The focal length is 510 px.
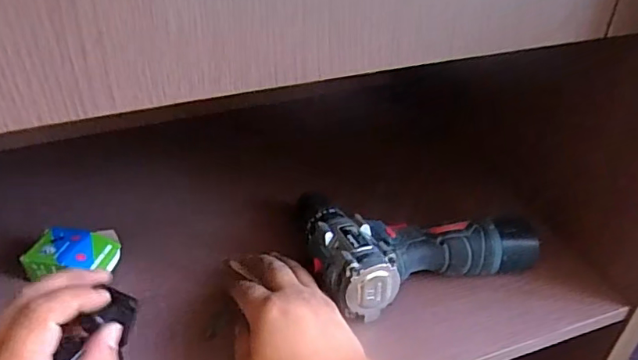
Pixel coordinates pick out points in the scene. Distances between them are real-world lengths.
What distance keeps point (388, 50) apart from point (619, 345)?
15.17 inches

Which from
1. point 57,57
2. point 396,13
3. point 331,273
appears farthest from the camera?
point 396,13

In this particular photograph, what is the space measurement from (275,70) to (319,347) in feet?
0.645

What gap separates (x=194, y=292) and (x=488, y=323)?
27.1 cm

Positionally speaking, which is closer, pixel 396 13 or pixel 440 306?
pixel 440 306

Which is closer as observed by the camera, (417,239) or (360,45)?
(417,239)

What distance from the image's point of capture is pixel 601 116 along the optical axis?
0.488 metres

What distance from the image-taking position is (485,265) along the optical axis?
1.565 ft

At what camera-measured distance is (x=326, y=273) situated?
448mm

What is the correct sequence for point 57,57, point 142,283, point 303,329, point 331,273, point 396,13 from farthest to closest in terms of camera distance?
point 396,13 → point 142,283 → point 331,273 → point 303,329 → point 57,57

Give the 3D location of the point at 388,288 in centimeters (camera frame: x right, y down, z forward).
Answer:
(6.0, 9.3, 43.7)

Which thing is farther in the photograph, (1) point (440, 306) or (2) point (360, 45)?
(2) point (360, 45)

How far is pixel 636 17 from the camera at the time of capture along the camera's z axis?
1.236ft

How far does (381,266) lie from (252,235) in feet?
0.592

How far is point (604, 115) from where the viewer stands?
48.5 cm

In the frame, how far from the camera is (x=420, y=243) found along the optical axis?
1.543ft

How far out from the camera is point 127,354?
1.394 ft

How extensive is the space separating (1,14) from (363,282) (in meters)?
0.315

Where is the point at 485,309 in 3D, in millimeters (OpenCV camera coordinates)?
(154, 120, 471)

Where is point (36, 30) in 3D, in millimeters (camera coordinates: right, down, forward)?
(-135, -72, 243)

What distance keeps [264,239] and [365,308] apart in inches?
6.10

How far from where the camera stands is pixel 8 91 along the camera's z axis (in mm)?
254

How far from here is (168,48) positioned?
27.0 centimetres
